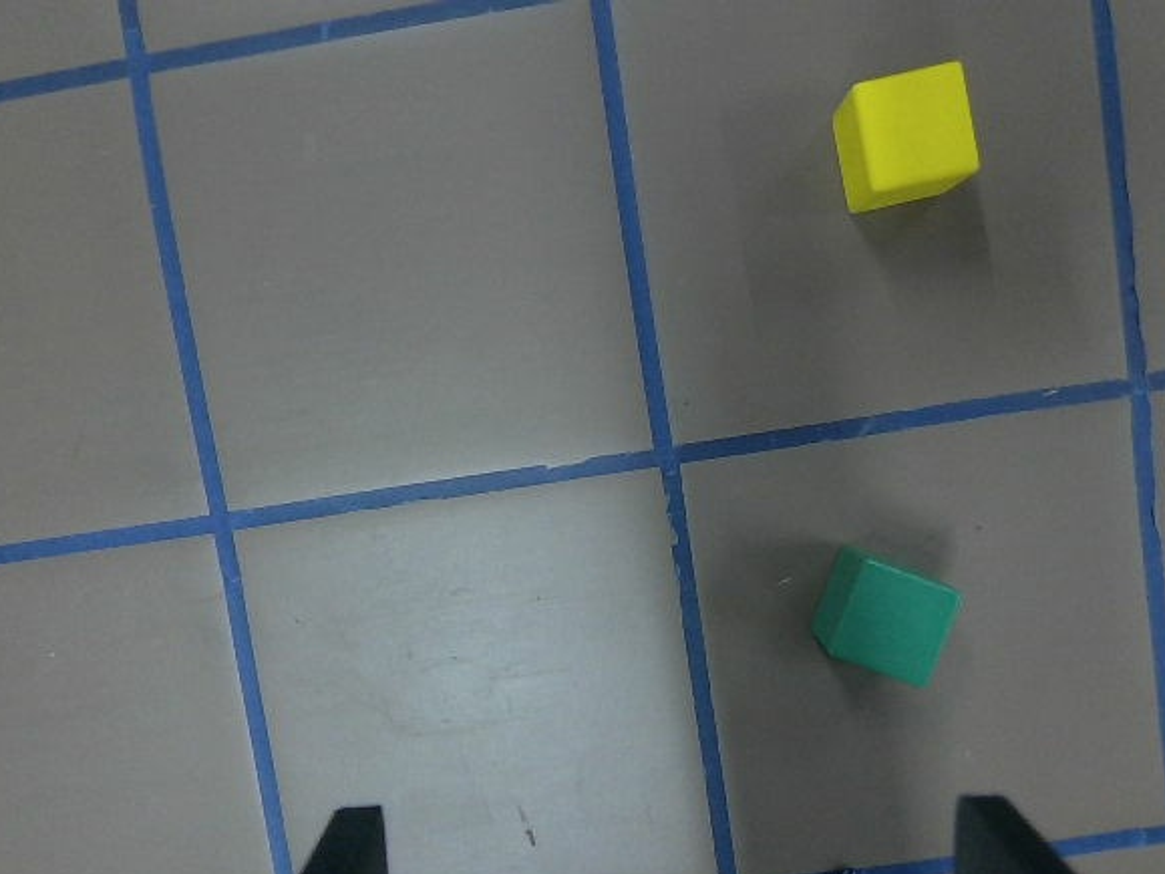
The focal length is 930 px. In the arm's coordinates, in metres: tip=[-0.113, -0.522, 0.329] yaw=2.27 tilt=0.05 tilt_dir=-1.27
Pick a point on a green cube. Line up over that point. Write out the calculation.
Green cube: pixel (882, 619)
Spot straight below the gripper: (644, 540)
Gap right in the picture ≈ 0.114 m
Gap up in the picture ≈ -0.032 m
Picture right, in the arm's axes = (cos(yaw), sin(yaw)) = (cos(2.27), sin(2.27)) = (-0.644, 0.765)
Picture up, in the arm's axes = (-sin(yaw), cos(yaw)) = (-0.765, -0.644)
Move = gap right * picture right + gap up * picture up = 0.114 * (-0.644, 0.765) + (-0.032) * (-0.765, -0.644) = (-0.049, 0.108) m
Target = tip + move = (-0.113, -0.522) + (-0.049, 0.108) = (-0.162, -0.414) m
Length of the move = sqrt((-0.049)^2 + 0.108^2) = 0.119 m
Lined up before the move (within 0.02 m)? 0.119 >= 0.02, so no
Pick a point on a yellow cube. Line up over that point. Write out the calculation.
Yellow cube: pixel (904, 125)
Spot straight below the gripper: (644, 540)
Gap right in the picture ≈ 0.119 m
Gap up in the picture ≈ 0.197 m
Picture right, in the arm's axes = (cos(yaw), sin(yaw)) = (cos(2.27), sin(2.27)) = (-0.644, 0.765)
Picture up, in the arm's axes = (-sin(yaw), cos(yaw)) = (-0.765, -0.644)
Move = gap right * picture right + gap up * picture up = 0.119 * (-0.644, 0.765) + 0.197 * (-0.765, -0.644) = (-0.227, -0.036) m
Target = tip + move = (-0.113, -0.522) + (-0.227, -0.036) = (-0.340, -0.558) m
Length of the move = sqrt((-0.227)^2 + (-0.036)^2) = 0.230 m
Lined up before the move (within 0.02 m)? 0.230 >= 0.02, so no
